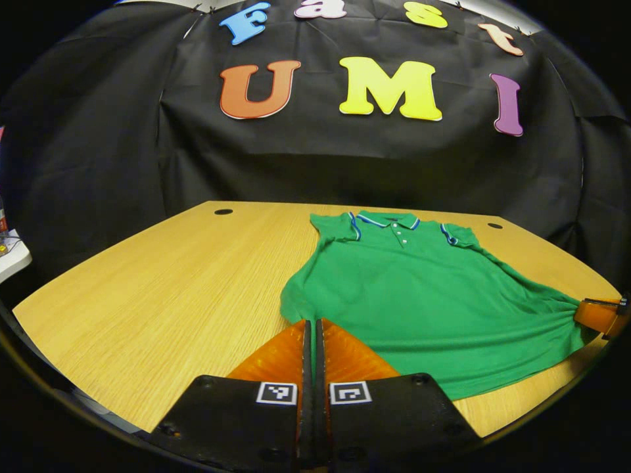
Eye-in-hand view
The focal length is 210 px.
> Pixel 231,179: less than 1.5 m from camera? Reply YES or NO.
YES
> Distance, pixel 425,328 to pixel 464,223? (Unit: m)
0.487 m
> Find the depth of the bare wooden table @ 172,289. (Unit: m)
0.239 m
